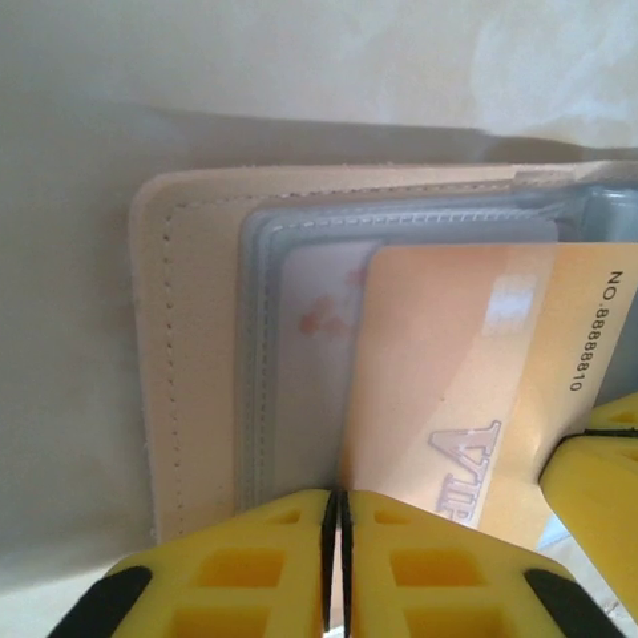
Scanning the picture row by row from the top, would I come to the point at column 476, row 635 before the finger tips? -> No.
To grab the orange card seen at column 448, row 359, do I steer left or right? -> Right.
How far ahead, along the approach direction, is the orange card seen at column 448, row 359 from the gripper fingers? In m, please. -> Roughly 0.006 m.
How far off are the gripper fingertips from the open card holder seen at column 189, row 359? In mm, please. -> Roughly 41 mm.
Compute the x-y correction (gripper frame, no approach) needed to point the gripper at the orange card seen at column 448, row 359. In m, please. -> Right 0.018 m, up 0.029 m.
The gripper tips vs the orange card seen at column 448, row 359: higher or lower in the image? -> Lower.
